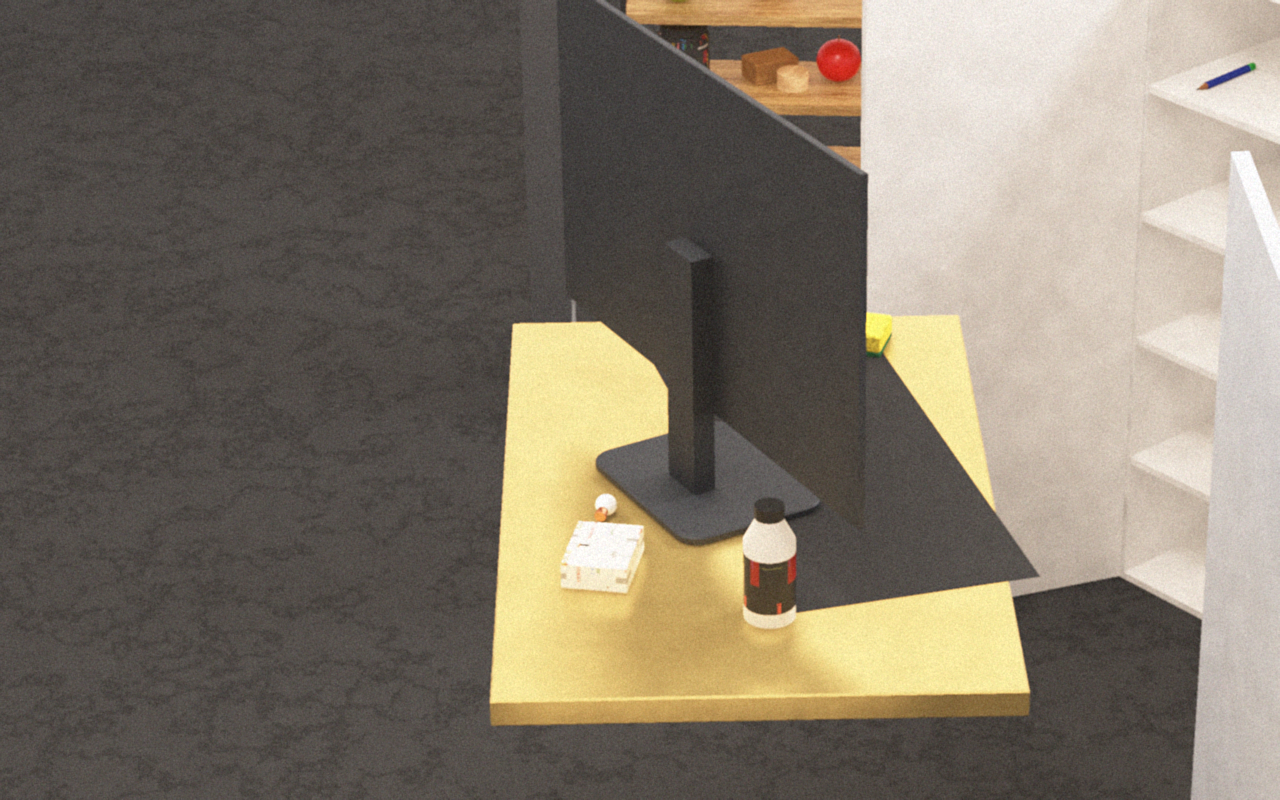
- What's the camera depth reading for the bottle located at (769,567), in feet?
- 11.4 ft.
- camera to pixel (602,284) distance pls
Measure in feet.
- 12.7 ft.
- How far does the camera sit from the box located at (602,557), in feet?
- 11.8 ft.
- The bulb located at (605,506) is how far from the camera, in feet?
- 12.1 ft.
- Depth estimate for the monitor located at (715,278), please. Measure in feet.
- 11.9 ft.
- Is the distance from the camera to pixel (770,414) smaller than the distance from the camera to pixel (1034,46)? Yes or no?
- Yes.
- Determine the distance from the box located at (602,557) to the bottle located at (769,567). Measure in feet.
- 0.6 ft.
